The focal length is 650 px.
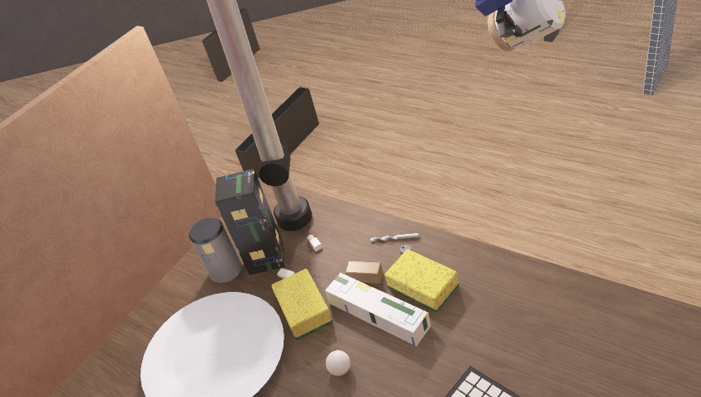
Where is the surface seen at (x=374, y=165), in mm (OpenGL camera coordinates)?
(108, 144, -2850)

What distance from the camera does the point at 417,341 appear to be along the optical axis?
41.65 inches

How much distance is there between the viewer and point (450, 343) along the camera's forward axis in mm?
1051

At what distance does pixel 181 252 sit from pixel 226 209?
52.5cm

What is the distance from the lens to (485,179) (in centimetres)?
264.4

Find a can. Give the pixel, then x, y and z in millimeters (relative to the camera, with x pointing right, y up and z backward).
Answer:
[215,250], at (-249, -95, -1187)

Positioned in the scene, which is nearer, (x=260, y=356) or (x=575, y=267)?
(x=260, y=356)

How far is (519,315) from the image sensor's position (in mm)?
1064

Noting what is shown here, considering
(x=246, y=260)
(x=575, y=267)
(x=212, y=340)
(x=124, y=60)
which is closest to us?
(x=212, y=340)

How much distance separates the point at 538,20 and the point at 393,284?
500 mm

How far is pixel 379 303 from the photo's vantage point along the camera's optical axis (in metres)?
1.091

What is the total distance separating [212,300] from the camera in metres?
1.203

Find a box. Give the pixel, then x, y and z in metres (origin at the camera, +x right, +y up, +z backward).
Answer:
[250,221], at (-0.180, -0.041, -1.160)

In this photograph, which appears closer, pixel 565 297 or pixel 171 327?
pixel 565 297

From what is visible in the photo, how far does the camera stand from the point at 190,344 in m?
1.153

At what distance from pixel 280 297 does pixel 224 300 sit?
0.125m

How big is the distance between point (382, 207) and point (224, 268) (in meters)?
1.478

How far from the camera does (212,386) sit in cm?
107.9

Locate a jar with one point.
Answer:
(529,21)

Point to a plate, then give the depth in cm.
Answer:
(214, 349), 113.4 cm

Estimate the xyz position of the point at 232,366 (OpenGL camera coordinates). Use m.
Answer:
(-0.201, -0.287, -1.100)
